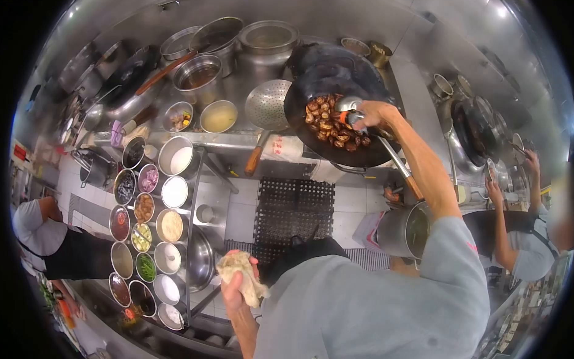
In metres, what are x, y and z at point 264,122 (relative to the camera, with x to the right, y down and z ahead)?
(-0.099, -0.244, 0.775)

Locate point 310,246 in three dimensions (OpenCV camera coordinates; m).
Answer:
(0.174, 0.511, 1.372)

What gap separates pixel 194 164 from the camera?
2.296ft

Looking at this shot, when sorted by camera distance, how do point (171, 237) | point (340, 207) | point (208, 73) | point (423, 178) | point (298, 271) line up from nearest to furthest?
point (423, 178)
point (298, 271)
point (171, 237)
point (208, 73)
point (340, 207)

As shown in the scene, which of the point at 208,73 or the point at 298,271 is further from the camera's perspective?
the point at 208,73

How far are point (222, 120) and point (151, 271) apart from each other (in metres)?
0.71

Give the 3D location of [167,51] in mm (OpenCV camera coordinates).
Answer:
(-735, -758, 760)

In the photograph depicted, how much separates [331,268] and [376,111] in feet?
1.29

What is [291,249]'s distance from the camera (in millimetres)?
1342

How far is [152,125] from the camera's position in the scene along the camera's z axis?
0.79 metres

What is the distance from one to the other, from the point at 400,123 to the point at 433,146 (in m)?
0.72

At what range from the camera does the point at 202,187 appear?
134.8cm

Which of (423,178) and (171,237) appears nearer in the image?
(423,178)

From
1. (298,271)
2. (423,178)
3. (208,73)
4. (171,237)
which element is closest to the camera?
(423,178)

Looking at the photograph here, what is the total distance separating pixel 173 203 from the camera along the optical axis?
57.2cm

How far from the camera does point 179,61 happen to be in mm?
627

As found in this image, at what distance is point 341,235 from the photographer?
1381 mm

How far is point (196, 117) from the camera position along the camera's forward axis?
814mm

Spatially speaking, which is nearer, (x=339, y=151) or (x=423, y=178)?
(x=423, y=178)

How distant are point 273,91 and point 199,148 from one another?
0.40 metres

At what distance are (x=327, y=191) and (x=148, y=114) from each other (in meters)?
1.36

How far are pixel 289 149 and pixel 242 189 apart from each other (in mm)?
822

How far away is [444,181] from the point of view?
26.8cm
